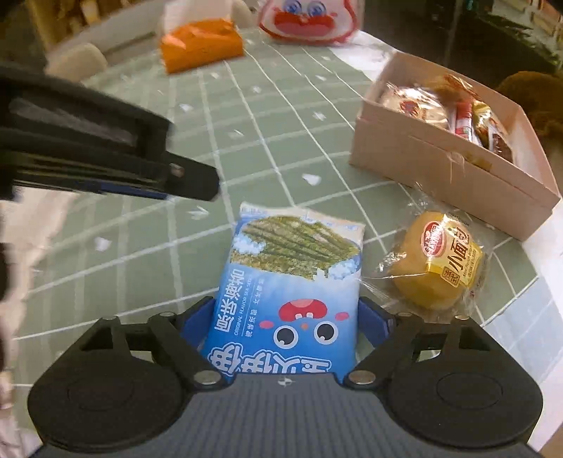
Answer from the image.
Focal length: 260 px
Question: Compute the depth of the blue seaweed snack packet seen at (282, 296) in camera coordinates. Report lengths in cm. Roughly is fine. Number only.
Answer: 13

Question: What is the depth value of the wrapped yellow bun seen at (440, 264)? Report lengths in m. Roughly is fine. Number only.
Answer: 0.14

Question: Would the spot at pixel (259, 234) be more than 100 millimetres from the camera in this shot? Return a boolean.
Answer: true

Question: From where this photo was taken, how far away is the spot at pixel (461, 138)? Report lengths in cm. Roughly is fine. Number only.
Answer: 15

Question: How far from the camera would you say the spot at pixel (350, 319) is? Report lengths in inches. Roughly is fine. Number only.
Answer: 5

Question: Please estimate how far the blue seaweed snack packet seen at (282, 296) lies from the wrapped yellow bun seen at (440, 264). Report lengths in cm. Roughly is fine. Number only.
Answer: 9

